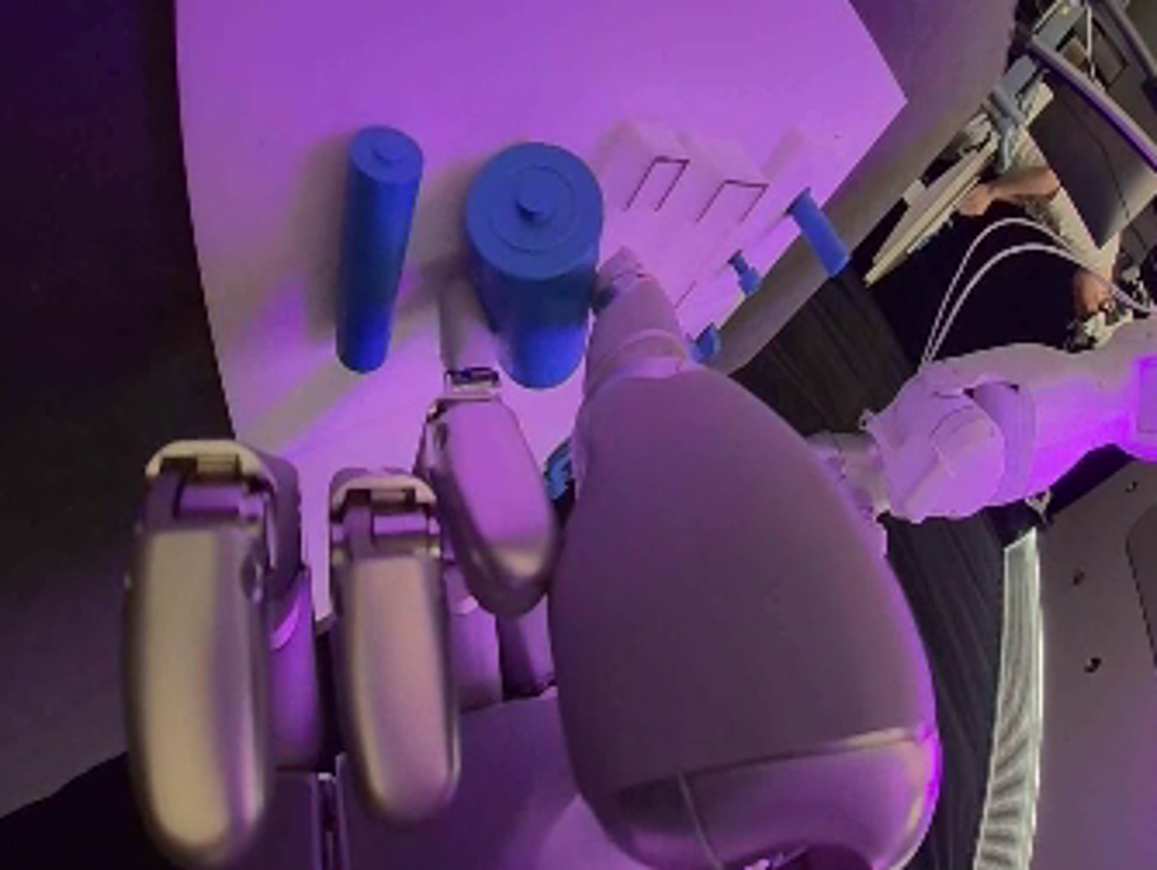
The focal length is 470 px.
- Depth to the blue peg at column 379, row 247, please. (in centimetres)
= 8.7
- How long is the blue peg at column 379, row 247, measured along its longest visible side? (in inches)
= 2.0
